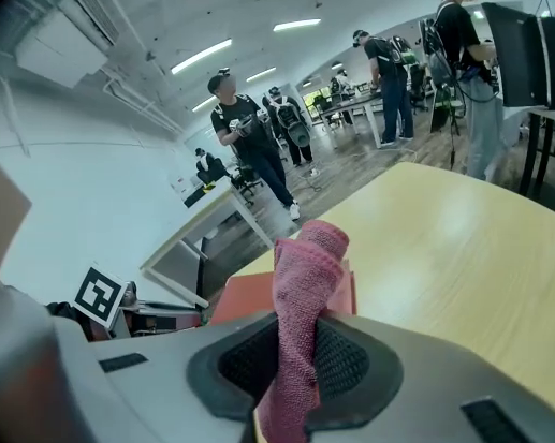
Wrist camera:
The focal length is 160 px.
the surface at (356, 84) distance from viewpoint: 2.14 metres
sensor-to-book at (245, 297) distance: 0.28 metres
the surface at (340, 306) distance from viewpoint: 0.18 metres
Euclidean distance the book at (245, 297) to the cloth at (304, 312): 0.22 metres
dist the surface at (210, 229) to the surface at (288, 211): 1.08 metres
